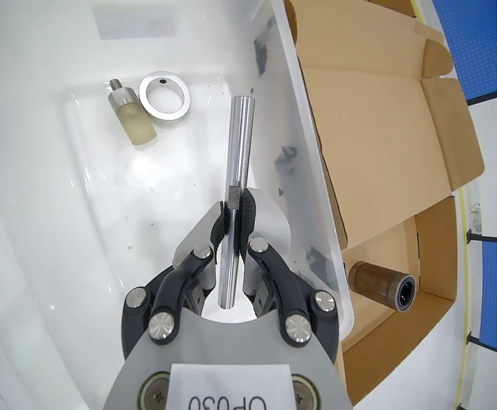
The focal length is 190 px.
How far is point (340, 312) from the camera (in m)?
0.16
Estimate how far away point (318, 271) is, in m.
0.18
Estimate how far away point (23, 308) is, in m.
0.16
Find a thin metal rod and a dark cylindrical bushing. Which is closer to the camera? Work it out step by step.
Thin metal rod: at (242, 106), depth ~ 11.1 cm
Dark cylindrical bushing: at (390, 288), depth ~ 23.1 cm
Comparison: 11.1 < 23.1
Closer to the camera: thin metal rod
